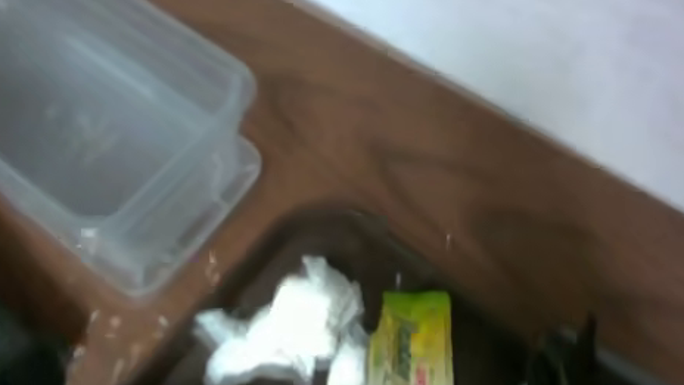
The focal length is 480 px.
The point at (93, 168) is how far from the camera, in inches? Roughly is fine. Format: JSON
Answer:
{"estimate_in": 13}
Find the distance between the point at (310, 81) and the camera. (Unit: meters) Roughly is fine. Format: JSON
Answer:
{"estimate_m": 0.42}
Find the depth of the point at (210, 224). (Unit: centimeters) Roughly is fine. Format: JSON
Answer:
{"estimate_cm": 33}
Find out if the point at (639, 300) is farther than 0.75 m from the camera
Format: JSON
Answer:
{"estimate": false}
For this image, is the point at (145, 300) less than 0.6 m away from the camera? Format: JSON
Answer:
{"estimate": true}
